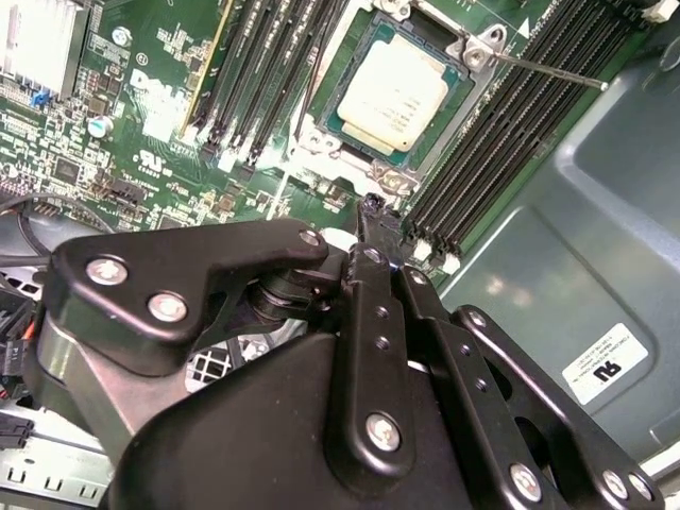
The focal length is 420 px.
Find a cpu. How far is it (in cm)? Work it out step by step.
Location: (391, 99)
Edge pixels: (365, 143), (421, 49)
Size in the image = sqrt((421 - 365)**2 + (143 - 49)**2) = 109 px
Actual size ~ 4.9 cm
Depth = focal length * actual size / size in the image = 420 * 4.9 / 109 = 18.9 cm
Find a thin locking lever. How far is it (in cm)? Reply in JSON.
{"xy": [554, 70], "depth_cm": 15.3}
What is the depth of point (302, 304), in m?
0.113
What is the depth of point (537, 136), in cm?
21.5
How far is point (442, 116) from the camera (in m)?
0.210
